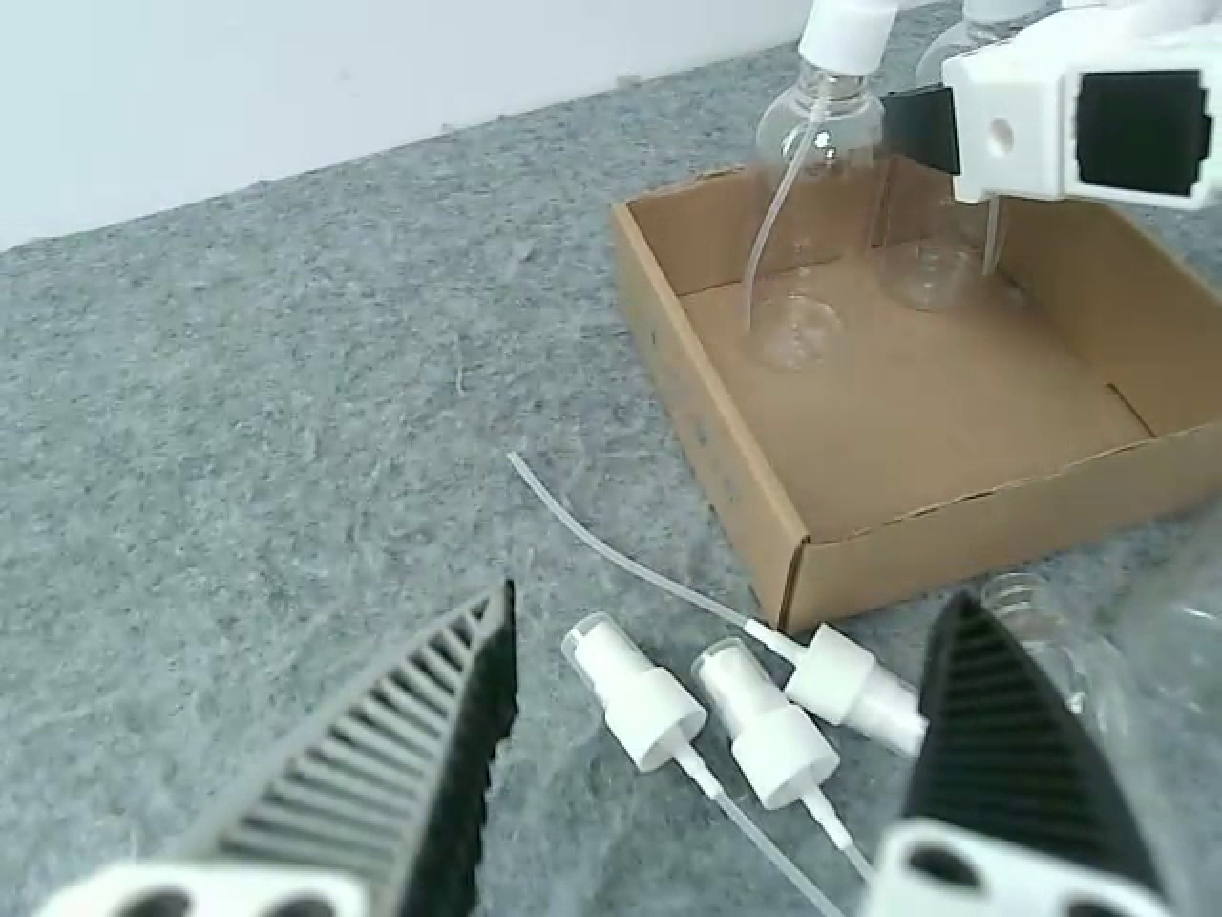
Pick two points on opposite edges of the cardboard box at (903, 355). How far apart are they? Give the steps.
Real size ~ 18.5 cm
Edge pixels: (676, 427), (1184, 268)
Size in pixels = sqrt((1184 - 676)**2 + (427 - 268)**2) = 532 px
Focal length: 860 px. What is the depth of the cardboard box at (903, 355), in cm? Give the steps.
Depth = focal length * real size / size in pixels = 860 * 18.5 / 532 = 29.9 cm
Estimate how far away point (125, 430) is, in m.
0.357
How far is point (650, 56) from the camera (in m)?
0.524
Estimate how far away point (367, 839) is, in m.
0.081
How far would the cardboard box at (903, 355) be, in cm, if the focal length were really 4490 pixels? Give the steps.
Depth = focal length * real size / size in pixels = 4490 * 18.5 / 532 = 156.1 cm
